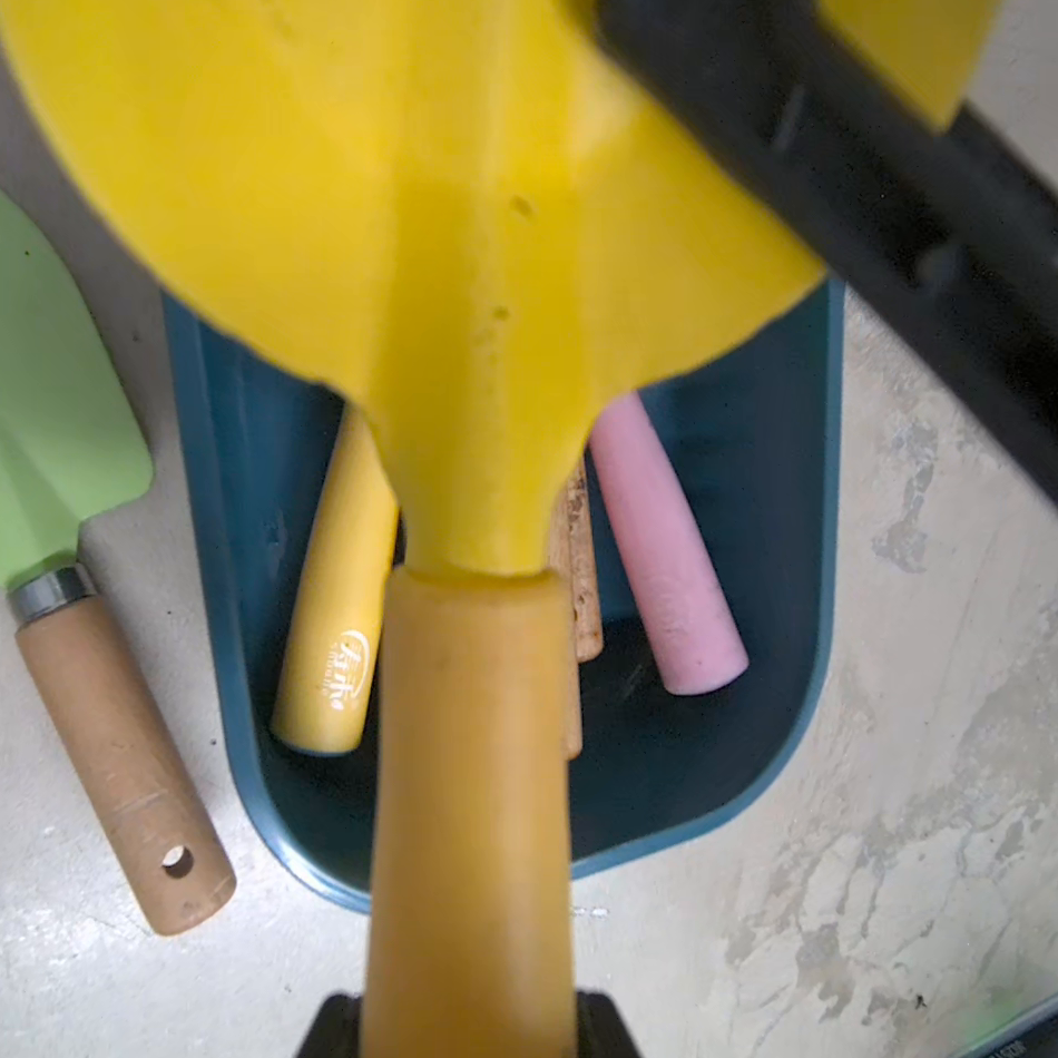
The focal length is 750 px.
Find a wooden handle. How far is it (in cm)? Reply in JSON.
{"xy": [78, 657], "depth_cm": 17.7}
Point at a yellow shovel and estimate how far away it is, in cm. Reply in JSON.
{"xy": [368, 150], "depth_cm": 5.7}
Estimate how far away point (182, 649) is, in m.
0.207
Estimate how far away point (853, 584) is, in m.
0.304
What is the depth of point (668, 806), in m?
0.205
